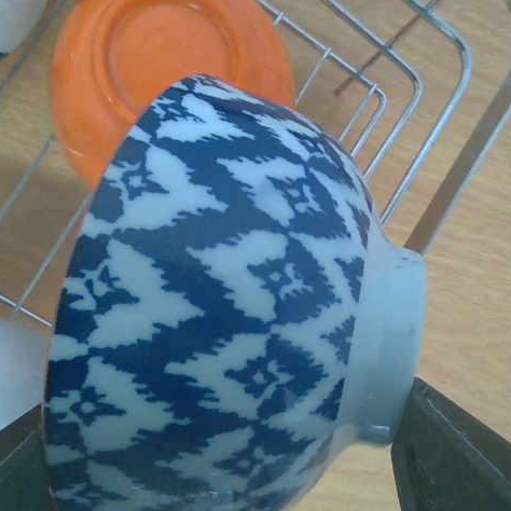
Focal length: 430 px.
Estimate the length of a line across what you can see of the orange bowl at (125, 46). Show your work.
Actual size ≈ 9.6 cm
Edge pixels: (50, 107), (269, 18)
Size in pixels = √((269 − 50)² + (107 − 18)²) = 236 px
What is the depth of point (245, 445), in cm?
6.7
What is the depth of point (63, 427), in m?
0.063
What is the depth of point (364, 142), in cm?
24.9
